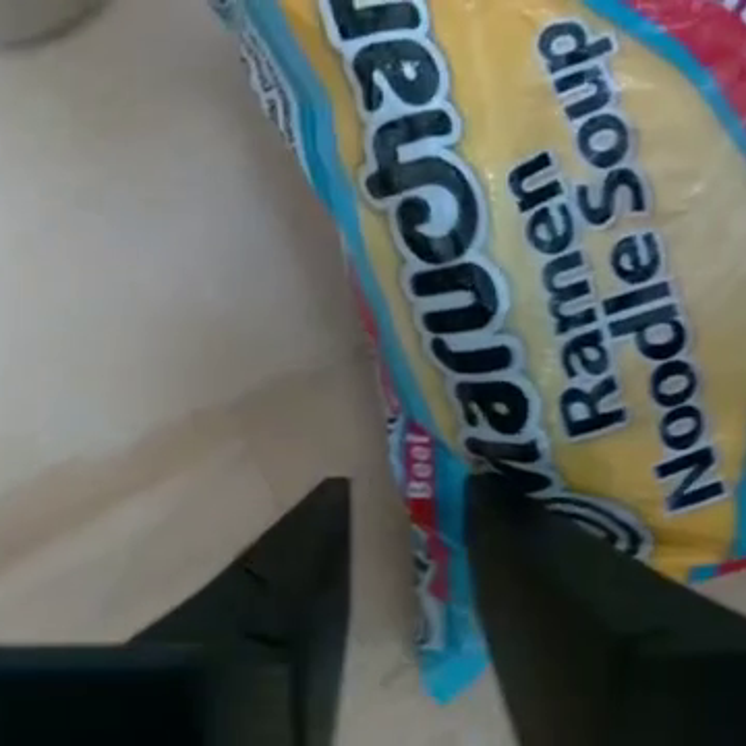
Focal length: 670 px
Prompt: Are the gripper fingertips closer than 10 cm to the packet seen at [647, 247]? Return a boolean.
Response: True

